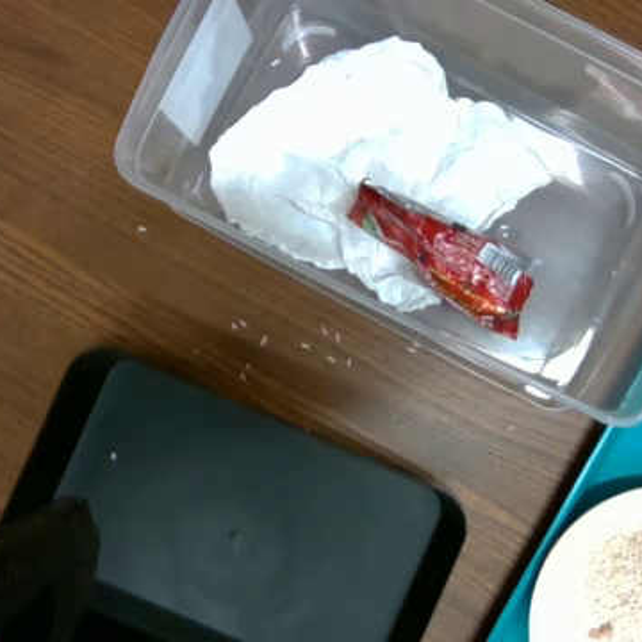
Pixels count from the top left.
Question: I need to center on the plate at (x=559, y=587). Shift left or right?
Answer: Aligning the TCP with the plate requires a shift to the right.

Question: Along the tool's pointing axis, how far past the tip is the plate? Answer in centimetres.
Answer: Counting only the direction the gripper points, the plate is ahead of the jaw tips by 20.2 cm.

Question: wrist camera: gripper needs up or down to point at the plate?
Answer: To be aimed dead at the plate, I should move in my camera view down.

